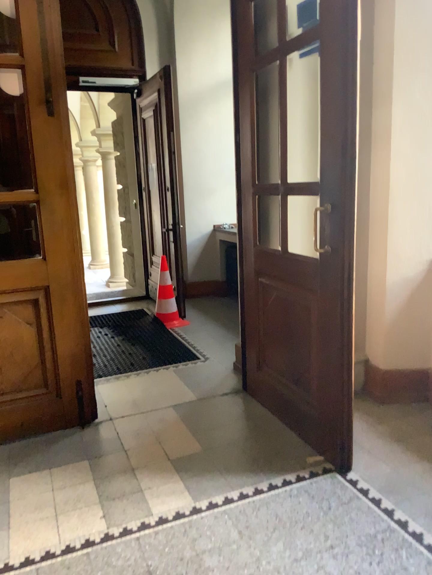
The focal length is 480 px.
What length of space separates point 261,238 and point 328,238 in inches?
31.8

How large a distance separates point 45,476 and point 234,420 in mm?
1130

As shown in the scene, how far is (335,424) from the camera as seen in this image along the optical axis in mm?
2461

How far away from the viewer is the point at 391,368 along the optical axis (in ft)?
10.4

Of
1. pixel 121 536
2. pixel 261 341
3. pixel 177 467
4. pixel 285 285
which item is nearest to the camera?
pixel 121 536

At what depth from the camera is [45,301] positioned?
2.76 metres

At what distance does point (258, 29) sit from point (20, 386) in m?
2.59

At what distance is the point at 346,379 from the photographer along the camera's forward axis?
2.37 metres

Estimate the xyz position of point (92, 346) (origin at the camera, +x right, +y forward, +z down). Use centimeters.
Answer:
(-115, 446, 61)

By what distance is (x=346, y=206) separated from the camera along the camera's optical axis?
2.16 m

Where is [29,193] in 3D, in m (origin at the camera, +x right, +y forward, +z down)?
(-1.03, 2.66, -0.49)

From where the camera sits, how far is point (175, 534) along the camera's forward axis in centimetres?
201

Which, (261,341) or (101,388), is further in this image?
(101,388)

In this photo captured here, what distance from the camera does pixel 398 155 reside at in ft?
9.42

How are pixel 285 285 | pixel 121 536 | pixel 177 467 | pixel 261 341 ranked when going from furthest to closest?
pixel 261 341, pixel 285 285, pixel 177 467, pixel 121 536

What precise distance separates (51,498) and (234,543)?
916 millimetres

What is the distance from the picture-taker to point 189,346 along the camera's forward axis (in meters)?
4.41

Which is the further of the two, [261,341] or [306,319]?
[261,341]

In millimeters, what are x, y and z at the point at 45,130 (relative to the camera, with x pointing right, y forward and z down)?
(-928, 2604, -825)

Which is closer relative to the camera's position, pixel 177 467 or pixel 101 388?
pixel 177 467

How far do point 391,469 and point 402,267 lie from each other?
122cm

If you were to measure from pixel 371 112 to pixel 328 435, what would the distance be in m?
1.95

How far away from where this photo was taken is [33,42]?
252 cm
